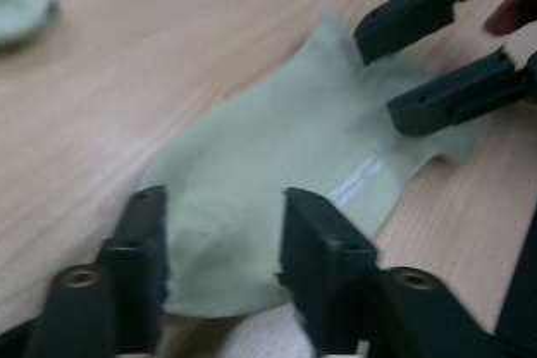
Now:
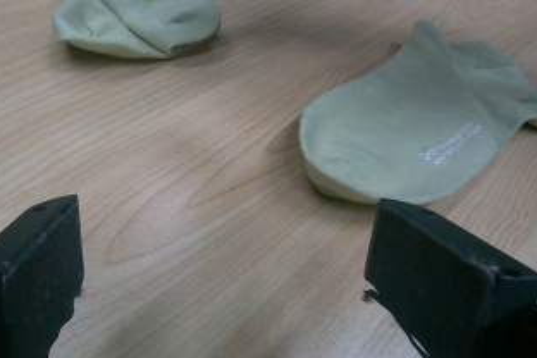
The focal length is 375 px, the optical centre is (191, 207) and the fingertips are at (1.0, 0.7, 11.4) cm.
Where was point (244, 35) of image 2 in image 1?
[96, 20]
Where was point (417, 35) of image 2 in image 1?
[321, 30]
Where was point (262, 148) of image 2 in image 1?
[91, 210]
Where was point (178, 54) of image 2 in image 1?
out of view
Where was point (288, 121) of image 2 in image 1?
[138, 158]
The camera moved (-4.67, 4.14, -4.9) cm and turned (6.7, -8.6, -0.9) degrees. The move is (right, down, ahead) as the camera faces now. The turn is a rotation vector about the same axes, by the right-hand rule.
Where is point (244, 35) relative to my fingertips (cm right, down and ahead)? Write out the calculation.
Same point in image 1: (96, 20)
Lens distortion: small
With the camera's turn undone = (96, 20) rotated by (-6.7, 8.6, 0.9) degrees = (160, 75)
Shift in x = 160 - 244 = -84 px
Pixels from centre = 160 - 191 = -31 px
Depth = (focal length * move right - pixels from centre * move ahead) / shift = (375 * (-4.67) - (-31) * (-4.9)) / (-84) = (-1751.25 - 151.9) / (-84) = -1903.15 / (-84) = 22.7 cm
Right of the camera = (x - centre x) * depth / focal length = (244 - 191) * 22.7 / 375 = 3.2 cm
Down from the camera = (y - centre y) * depth / focal length = (35 - 207) * 22.7 / 375 = -10.4 cm
From the fingertips = (right, down, depth) - fingertips = (3.2, -10.4, 22.7) - (1.0, 0.7, 11.4) = (2.2, -11.1, 11.3) cm
Would closing now pinch that exact spot? no
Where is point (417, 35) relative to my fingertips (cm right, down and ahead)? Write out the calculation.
Same point in image 1: (321, 30)
Lens distortion: small
With the camera's turn undone = (321, 30) rotated by (-6.7, 8.6, 0.9) degrees = (382, 74)
Shift in y = 74 - 35 = 39 px
Pixels from centre = 74 - 207 = -133 px
Depth = (focal length * move down - pixels from centre * move ahead) / shift = (375 * 4.14 - (-133) * (-4.9)) / 39 = (1552.5 - 651.7) / 39 = 900.8 / 39 = 23.1 cm
Right of the camera: about 14.1 cm
Down from the camera: about -10.7 cm
From the fingertips = (right, down, depth) - fingertips = (14.1, -10.7, 23.1) - (1.0, 0.7, 11.4) = (13.1, -11.4, 11.7) cm
Would closing now pinch that exact spot? no
